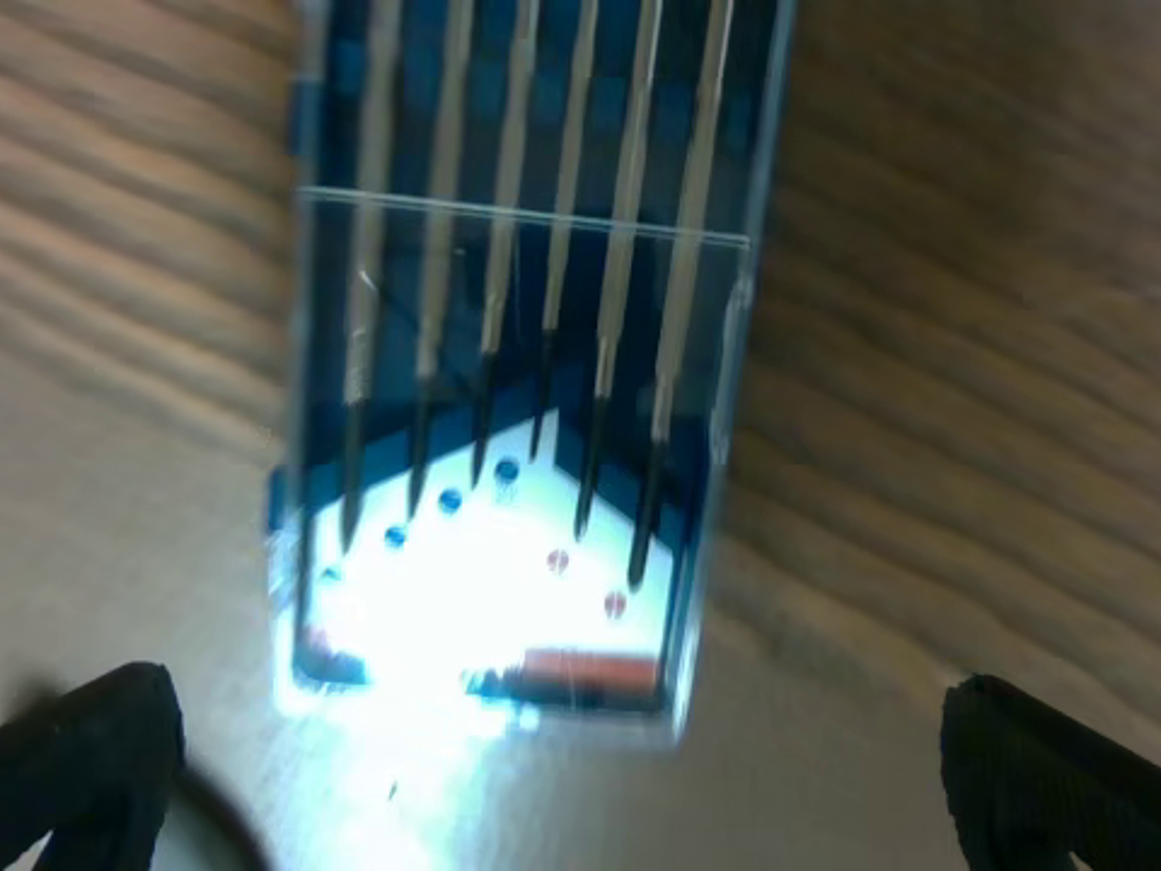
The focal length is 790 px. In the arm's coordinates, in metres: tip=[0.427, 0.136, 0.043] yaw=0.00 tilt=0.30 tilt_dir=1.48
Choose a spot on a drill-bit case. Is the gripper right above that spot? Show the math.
Drill-bit case: pixel (513, 385)
Spot straight below the gripper: (552, 583)
Gap right in the picture ~ -0.007 m
Gap up in the picture ~ 0.036 m
Picture right, in the arm's axes = (cos(yaw), sin(yaw)) = (cos(0.00), sin(0.00)) = (1.000, 0.000)
Picture up, in the arm's axes = (-sin(yaw), cos(yaw)) = (0.000, 1.000)
Move = gap right * picture right + gap up * picture up = -0.007 * (1.000, 0.000) + 0.036 * (0.000, 1.000) = (-0.007, 0.036) m
Goal = tip + move = (0.427, 0.136) + (-0.007, 0.036) = (0.420, 0.172) m
Length of the move = sqrt((-0.007)**2 + 0.036**2) = 0.037 m
Lined up (within 0.02 m)? 0.037 >= 0.02, so no
